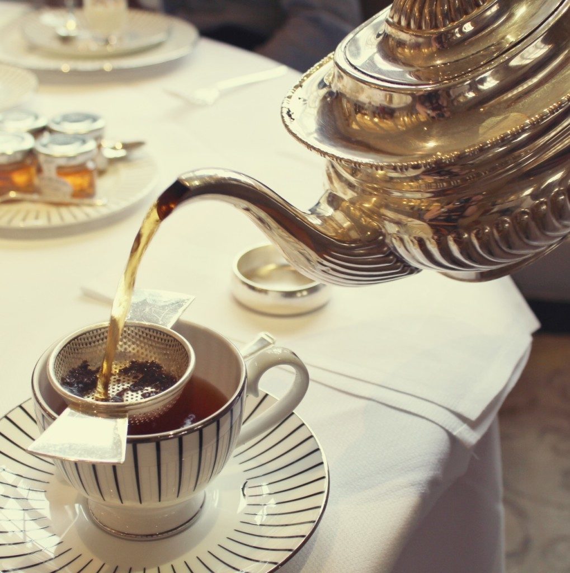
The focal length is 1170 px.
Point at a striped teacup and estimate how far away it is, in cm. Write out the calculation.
Pixel: (174, 453)
Opposite edges: (87, 503), (295, 357)
Apparent span = sqrt((295 - 87)**2 + (503 - 357)**2) = 254 px
Actual span ~ 11.4 cm
Depth = focal length * actual span / apparent span = 1170 * 11.4 / 254 = 52.5 cm
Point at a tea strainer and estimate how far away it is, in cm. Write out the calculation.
Pixel: (112, 416)
Opposite edges: (42, 454), (173, 330)
Apparent span = sqrt((173 - 42)**2 + (454 - 330)**2) = 180 px
Actual span ~ 8.0 cm
Depth = focal length * actual span / apparent span = 1170 * 8.0 / 180 = 52.0 cm
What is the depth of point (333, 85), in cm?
57.2
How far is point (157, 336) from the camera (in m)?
0.549
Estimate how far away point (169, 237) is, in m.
0.776
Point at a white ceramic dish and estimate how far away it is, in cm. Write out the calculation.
Pixel: (84, 41)
Opposite edges: (22, 32), (168, 33)
Apparent span = sqrt((168 - 22)**2 + (33 - 32)**2) = 146 px
Actual span ~ 14.1 cm
Depth = focal length * actual span / apparent span = 1170 * 14.1 / 146 = 113.0 cm
